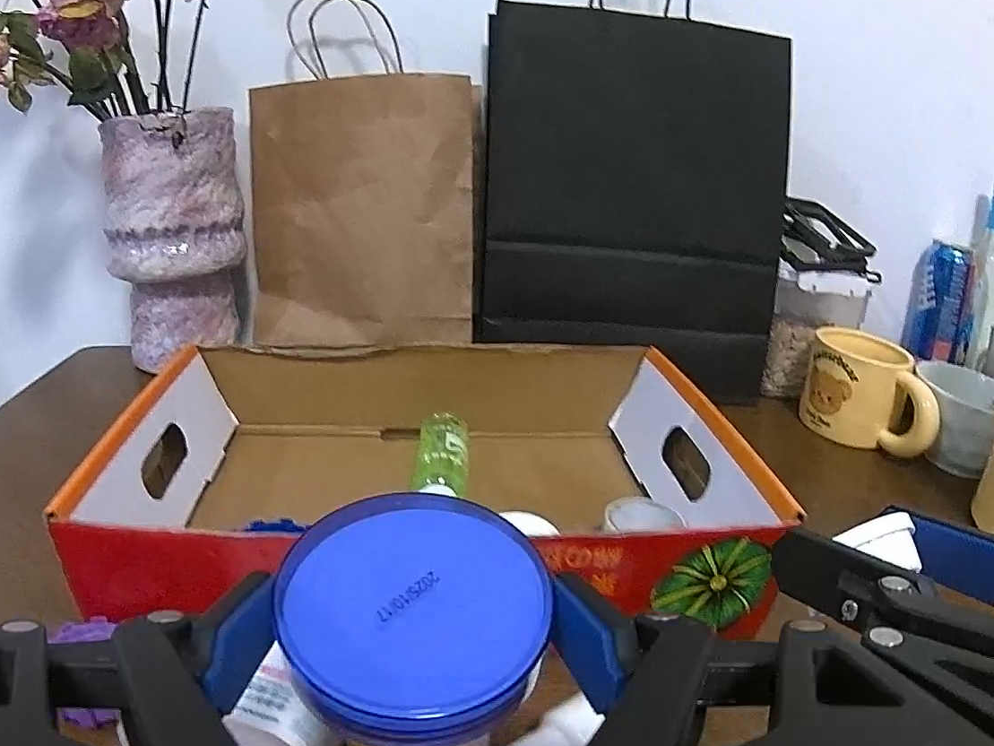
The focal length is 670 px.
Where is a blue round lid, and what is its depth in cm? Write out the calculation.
Location: (412, 605)
Endpoints: (276, 615), (551, 615)
Size in the image = 551 − 276 = 275 px
Actual size ≈ 5.9 cm
Distance from the camera = focal length × actual size / size in the image = 670 × 5.9 / 275 = 14.4 cm
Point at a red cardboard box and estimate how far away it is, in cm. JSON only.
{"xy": [233, 435], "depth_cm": 48.3}
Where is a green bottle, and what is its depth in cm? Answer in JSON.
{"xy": [443, 459], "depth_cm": 39.0}
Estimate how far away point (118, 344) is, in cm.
71.6
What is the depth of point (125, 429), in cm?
33.5
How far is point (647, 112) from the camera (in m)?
0.472
